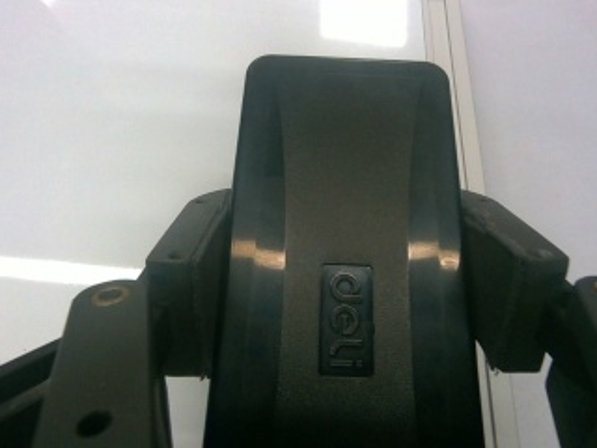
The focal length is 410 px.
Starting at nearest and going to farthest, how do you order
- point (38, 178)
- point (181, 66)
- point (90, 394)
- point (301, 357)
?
point (90, 394) < point (301, 357) < point (38, 178) < point (181, 66)

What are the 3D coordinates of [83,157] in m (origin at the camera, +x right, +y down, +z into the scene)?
(-0.083, -0.026, 0.158)

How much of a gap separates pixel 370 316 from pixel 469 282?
2.2 centimetres

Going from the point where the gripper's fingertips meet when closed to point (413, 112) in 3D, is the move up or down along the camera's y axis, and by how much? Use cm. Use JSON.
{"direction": "up", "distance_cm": 2.9}

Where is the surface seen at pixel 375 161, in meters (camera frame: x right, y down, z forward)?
(0.015, -0.012, 0.081)

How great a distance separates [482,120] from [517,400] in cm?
11.0

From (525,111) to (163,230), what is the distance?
15.9cm

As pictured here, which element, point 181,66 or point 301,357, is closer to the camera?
point 301,357

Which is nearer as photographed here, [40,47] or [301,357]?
[301,357]

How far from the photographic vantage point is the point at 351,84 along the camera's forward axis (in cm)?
8.6

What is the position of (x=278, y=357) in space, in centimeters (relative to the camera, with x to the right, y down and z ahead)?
(-0.3, 2.3, 7.1)

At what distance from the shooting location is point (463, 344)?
71 millimetres

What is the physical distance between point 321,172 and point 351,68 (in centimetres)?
2.5

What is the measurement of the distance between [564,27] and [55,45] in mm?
240

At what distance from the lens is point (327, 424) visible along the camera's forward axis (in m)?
0.067

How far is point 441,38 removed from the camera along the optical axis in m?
0.177

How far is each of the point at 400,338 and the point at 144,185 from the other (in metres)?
0.117

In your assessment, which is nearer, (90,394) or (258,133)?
(90,394)

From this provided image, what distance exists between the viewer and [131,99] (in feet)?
0.556

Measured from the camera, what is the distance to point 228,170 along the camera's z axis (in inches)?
6.18

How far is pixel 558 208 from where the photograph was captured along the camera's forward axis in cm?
15.5

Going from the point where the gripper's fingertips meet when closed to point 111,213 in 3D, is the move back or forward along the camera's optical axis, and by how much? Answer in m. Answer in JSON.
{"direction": "forward", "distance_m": 0.037}

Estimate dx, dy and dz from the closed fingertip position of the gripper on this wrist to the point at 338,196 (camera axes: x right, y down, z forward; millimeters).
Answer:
(-4, -12, -33)

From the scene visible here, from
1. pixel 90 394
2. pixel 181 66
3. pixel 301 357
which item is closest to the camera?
pixel 90 394

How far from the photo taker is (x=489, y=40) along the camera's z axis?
0.191m

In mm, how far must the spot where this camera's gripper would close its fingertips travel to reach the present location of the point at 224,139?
77

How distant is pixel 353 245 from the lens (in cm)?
7.7
